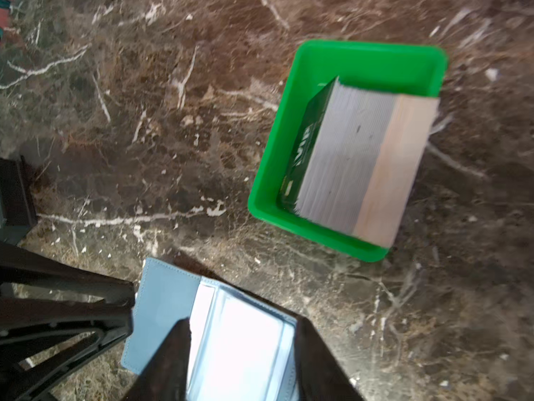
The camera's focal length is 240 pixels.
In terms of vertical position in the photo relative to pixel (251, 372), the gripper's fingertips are further up.
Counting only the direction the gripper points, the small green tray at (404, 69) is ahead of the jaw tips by 4.7 inches.
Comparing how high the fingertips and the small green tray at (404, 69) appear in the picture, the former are lower.
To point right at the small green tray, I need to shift 4.4 inches to the right and 3.4 inches up.
